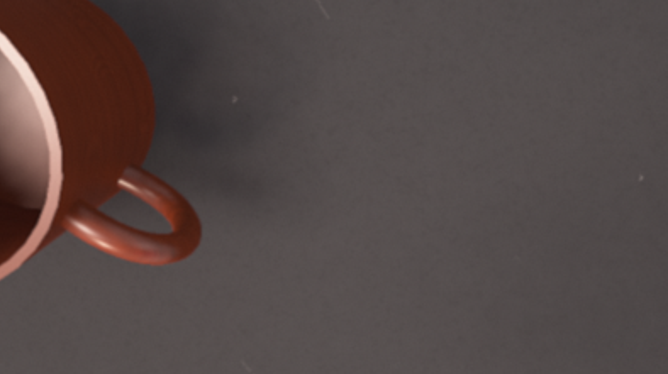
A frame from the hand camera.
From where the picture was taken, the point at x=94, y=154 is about 19.0 cm away.
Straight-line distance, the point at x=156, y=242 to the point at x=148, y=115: 6.4 cm.
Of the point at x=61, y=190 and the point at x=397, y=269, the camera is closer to the point at x=61, y=190.
